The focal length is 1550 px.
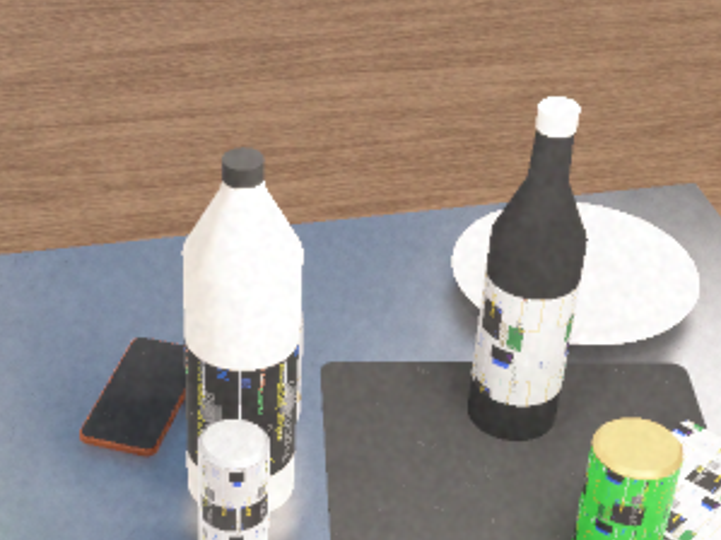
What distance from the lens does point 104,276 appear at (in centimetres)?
149.7

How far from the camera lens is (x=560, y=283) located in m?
1.240

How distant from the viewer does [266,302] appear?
1119 millimetres

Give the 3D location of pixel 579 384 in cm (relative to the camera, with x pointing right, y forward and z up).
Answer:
(19.3, 139.9, -10.3)

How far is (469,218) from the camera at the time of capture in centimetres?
160.9

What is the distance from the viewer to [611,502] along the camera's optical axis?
1.152m

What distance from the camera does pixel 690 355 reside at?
4.739 ft

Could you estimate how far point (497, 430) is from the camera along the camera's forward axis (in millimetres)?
1329

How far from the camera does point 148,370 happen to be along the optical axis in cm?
137.3

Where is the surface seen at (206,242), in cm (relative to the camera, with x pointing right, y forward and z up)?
(-11.1, 111.1, 2.0)

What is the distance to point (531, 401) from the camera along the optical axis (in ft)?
4.291
